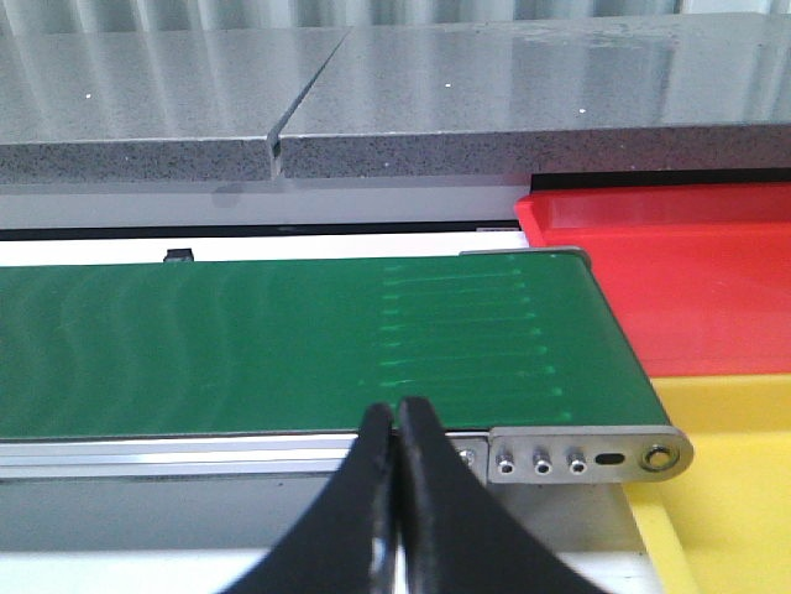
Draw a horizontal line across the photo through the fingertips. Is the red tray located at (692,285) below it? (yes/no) No.
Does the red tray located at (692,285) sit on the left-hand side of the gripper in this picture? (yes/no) No.
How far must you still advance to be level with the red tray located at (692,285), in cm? 33.9
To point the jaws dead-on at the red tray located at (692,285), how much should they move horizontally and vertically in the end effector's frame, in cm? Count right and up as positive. [22.3, -9.4]
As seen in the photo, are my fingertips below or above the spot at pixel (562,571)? Above.
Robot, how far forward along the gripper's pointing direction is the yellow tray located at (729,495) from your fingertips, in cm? 14.7
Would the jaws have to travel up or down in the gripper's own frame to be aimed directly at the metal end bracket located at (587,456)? down
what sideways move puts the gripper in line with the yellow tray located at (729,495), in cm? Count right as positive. 16.1
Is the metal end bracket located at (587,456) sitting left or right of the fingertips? right
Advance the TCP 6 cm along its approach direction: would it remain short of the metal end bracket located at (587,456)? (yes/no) Yes.
